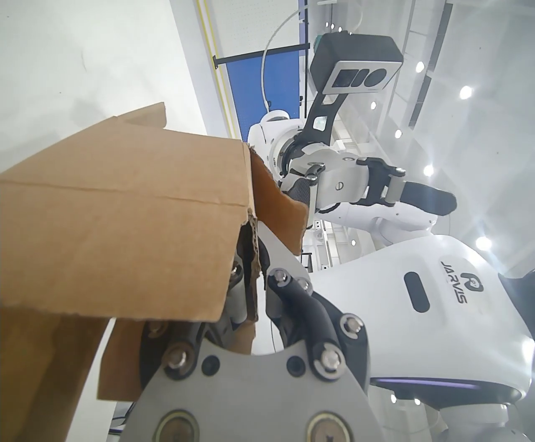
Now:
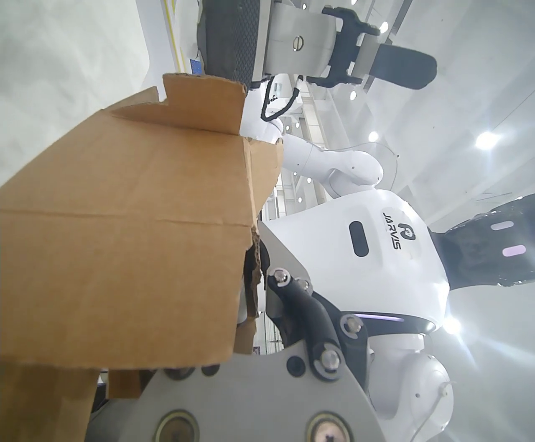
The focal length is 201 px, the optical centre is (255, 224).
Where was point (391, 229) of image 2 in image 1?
[453, 280]
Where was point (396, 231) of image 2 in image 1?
[459, 282]
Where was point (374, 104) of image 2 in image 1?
[424, 139]
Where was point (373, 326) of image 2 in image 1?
[443, 395]
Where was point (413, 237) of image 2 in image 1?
[480, 289]
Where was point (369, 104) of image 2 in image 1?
[418, 140]
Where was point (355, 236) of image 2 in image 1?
[412, 289]
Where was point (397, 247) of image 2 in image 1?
[462, 301]
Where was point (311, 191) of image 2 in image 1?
[365, 233]
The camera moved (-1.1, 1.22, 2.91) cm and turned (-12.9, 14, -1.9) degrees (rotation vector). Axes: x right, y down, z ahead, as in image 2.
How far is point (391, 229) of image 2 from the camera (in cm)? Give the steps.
Same point in image 1: (453, 280)
Lens distortion: too large to triangulate
Depth ≈ 33.5 cm
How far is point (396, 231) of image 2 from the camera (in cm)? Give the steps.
Same point in image 1: (459, 282)
Lens distortion: too large to triangulate
Depth ≈ 33.4 cm
